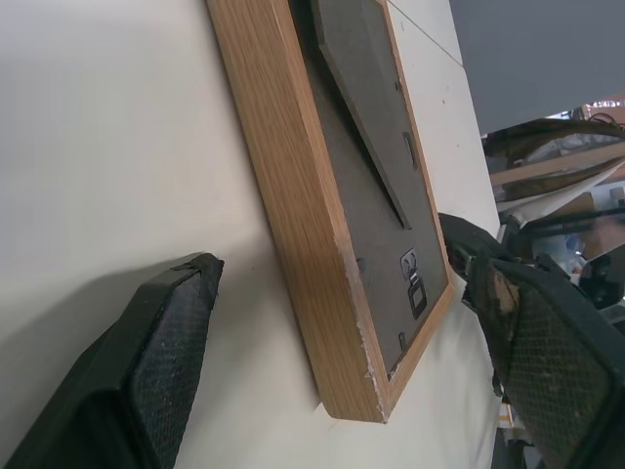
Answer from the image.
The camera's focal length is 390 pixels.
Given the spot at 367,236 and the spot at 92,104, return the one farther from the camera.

The more distant is the spot at 367,236.

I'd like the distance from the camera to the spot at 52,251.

Estimated at 7.7 cm.

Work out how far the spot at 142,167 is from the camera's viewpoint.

9.5 cm from the camera.

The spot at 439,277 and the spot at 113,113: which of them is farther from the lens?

The more distant is the spot at 439,277.

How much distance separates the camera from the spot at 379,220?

15.5 cm.

